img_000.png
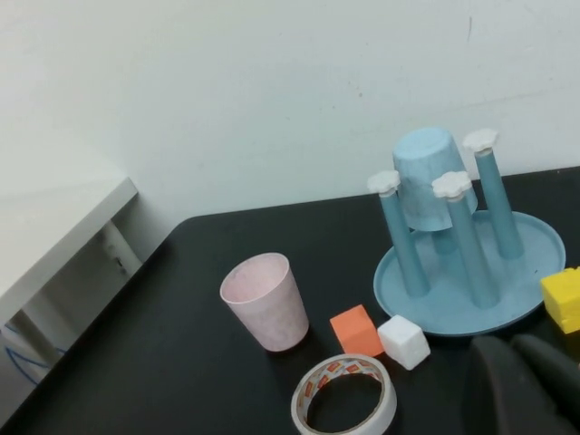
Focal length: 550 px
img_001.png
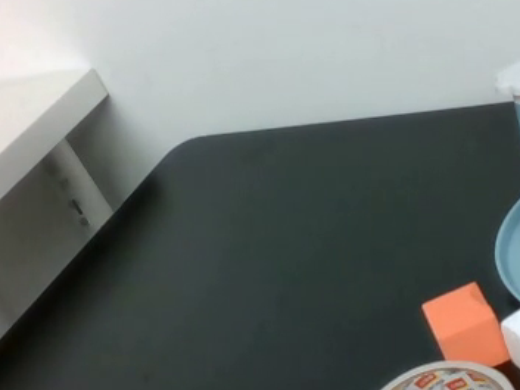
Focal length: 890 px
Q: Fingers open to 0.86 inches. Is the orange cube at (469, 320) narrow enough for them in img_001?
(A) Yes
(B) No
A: B
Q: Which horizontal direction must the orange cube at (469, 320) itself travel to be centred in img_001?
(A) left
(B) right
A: A
